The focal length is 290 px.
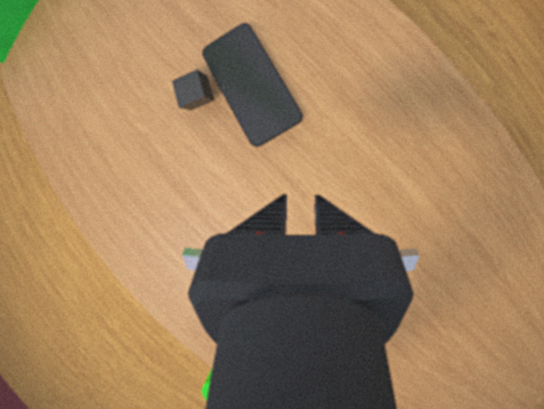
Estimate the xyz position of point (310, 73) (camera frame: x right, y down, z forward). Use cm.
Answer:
(4.2, -14.7, 30.2)

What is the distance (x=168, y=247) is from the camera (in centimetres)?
37.9

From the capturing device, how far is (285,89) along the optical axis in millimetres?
303

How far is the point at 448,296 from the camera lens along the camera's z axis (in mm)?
332

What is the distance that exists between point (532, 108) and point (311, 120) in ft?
3.622

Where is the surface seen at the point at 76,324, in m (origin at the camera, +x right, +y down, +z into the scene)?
(-1.166, 0.749, 1.366)

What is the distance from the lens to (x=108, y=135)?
0.362 meters

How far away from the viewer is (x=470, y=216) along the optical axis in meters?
0.305

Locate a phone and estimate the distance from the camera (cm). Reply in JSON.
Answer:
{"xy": [252, 85], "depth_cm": 30.8}

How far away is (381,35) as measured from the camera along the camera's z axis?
277 millimetres

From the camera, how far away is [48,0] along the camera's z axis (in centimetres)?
33.9

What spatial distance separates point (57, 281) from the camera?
1.318m

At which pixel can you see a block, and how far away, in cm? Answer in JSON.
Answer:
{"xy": [193, 89], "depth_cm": 29.4}
